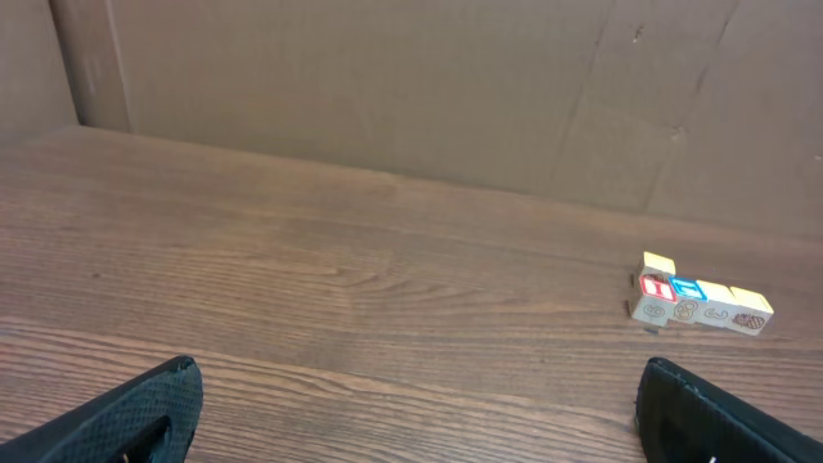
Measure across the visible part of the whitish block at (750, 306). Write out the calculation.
Real size ≈ 4.0 cm
Edge pixels: (744, 332), (754, 292)
Size in pixels = √((754 − 744)² + (332 − 292)²) = 41 px
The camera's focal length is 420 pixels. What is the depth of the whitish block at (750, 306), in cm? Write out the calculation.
Distance from the camera = focal length × real size / size in pixels = 420 × 4.0 / 41 = 41.0 cm
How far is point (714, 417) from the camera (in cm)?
6.8
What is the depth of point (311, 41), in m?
0.544
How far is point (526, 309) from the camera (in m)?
0.386
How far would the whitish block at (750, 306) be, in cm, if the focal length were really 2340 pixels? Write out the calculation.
Distance from the camera = focal length × real size / size in pixels = 2340 × 4.0 / 41 = 228.3 cm
